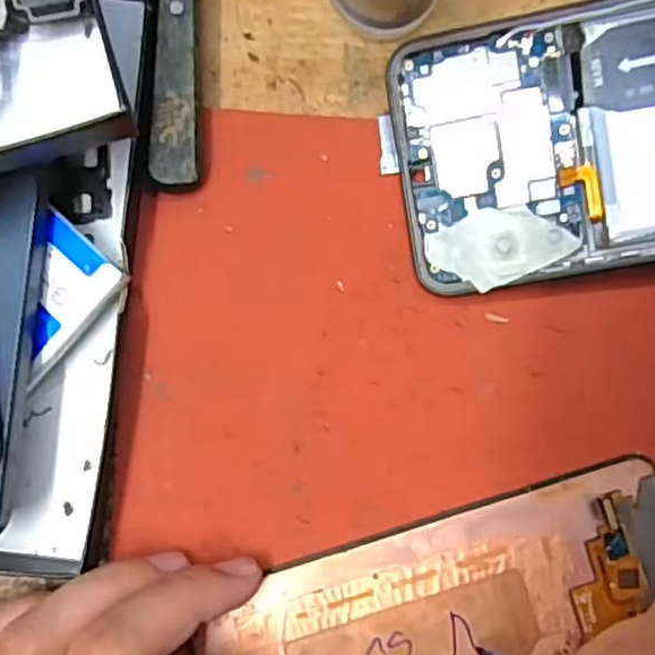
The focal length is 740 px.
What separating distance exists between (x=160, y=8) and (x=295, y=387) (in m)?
0.12

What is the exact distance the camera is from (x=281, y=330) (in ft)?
0.77

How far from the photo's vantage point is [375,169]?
23.8 cm

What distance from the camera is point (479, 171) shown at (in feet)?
0.74

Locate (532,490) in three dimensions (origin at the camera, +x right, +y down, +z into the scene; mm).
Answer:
(65, 52, 231)

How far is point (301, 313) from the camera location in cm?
23.5

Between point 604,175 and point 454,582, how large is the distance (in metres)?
0.13

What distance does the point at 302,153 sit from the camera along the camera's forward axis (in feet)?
0.78

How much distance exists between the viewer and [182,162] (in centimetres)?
22.7

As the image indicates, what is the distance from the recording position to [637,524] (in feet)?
0.75

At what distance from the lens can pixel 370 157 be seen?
23.8 centimetres

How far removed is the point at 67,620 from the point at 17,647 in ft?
0.04

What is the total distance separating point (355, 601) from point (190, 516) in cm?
5.8

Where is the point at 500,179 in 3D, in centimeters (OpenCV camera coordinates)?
(5.2, -4.3, 22.6)

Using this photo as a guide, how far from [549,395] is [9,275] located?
0.17 meters

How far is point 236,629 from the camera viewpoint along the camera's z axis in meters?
0.22

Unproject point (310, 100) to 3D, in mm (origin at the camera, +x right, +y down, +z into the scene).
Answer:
(-5, -72, 245)

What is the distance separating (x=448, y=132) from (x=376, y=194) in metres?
0.03
